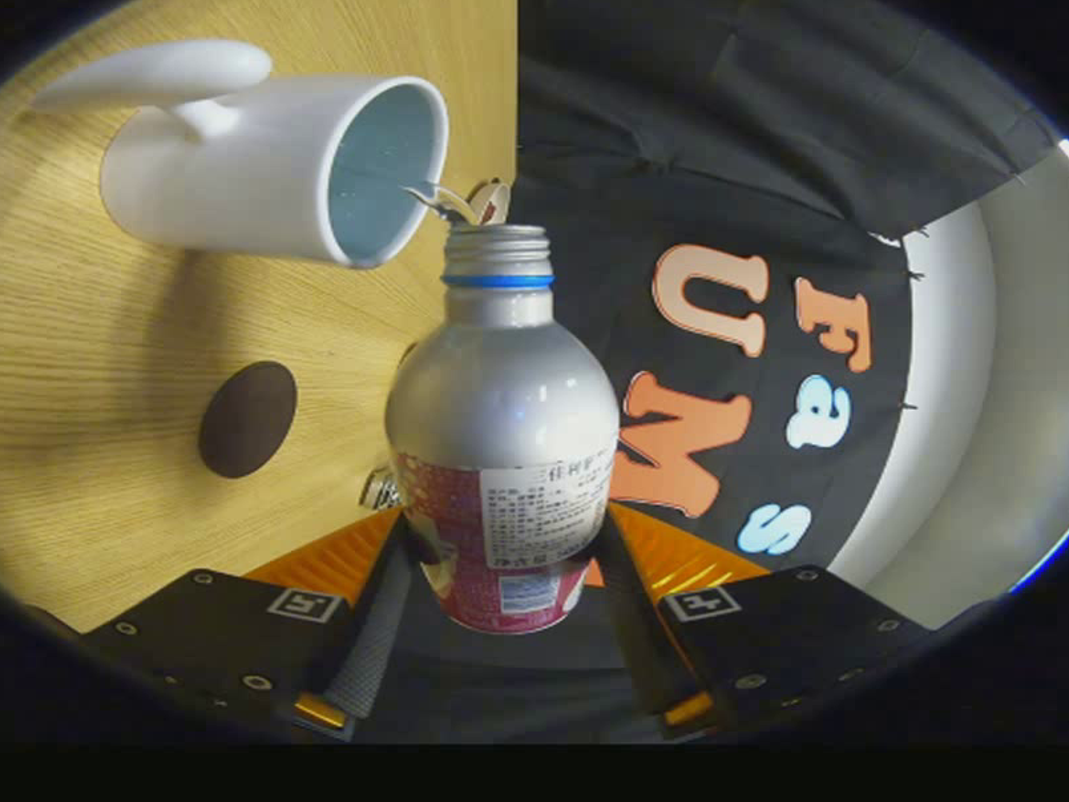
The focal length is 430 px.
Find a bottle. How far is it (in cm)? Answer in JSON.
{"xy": [503, 418], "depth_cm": 9.5}
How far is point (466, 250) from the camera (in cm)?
10.2
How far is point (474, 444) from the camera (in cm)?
9.6
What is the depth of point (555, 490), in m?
0.100
